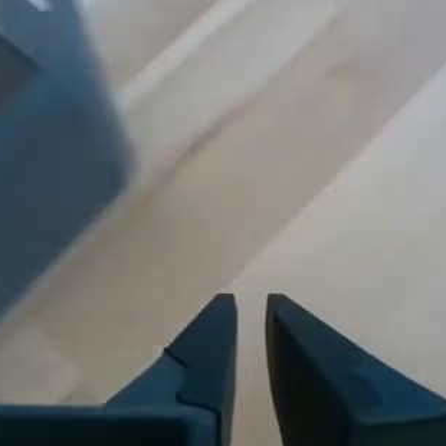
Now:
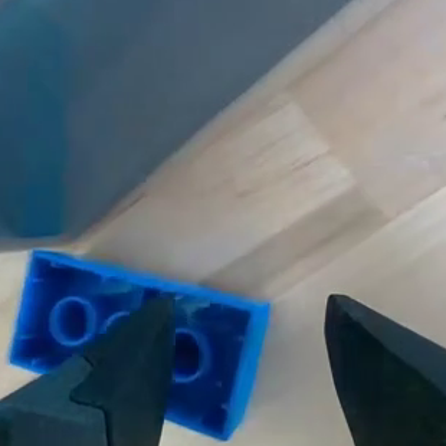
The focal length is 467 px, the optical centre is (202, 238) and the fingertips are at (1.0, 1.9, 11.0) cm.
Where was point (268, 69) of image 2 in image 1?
[6, 306]
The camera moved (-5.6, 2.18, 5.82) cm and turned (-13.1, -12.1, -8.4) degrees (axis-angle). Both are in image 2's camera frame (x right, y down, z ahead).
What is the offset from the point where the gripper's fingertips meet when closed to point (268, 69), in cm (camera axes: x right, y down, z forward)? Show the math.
Match in image 1: (6, 306)
Lens distortion: small
With the camera's turn undone = (6, 306) rotated by (13.1, 12.1, 8.4) degrees = (115, 177)
Disparity in x = 115 − 268 = -153 px
Pixels from centre = 115 − 202 = -87 px
Depth = (focal length × move right − pixels from centre × move ahead) ÷ disparity = (467 × (-5.6) − (-87) × 5.82) ÷ (-153) = (-2615.2 − (-506.34)) ÷ (-153) = -2108.86 ÷ (-153) = 13.8 cm
Right of the camera = (x − centre x) × depth ÷ focal length = (268 − 202) × 13.8 ÷ 467 = 2.0 cm
Down from the camera = (y − centre y) × depth ÷ focal length = (69 − 238) × 13.8 ÷ 467 = -5.0 cm
From the fingertips = (right, down, depth) − fingertips = (2.0, -5.0, 13.8) − (1.0, 1.9, 11.0) = (1.0, -6.9, 2.8) cm
Would closing now pinch that exact spot? no
